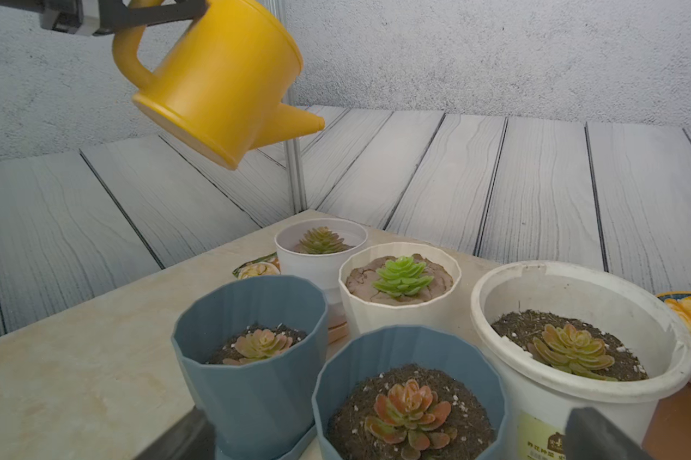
How much does the wrist need to advance for the fingertips to be even with the spout @ (299, 123)?
=> approx. 299 millimetres
Tell me the sideways distance I'd have to cover to line up with the spout @ (299, 123).
=> 97 millimetres to the left
Relative to the hand, does the can @ (217, 78) fall on the left or right?
=> left
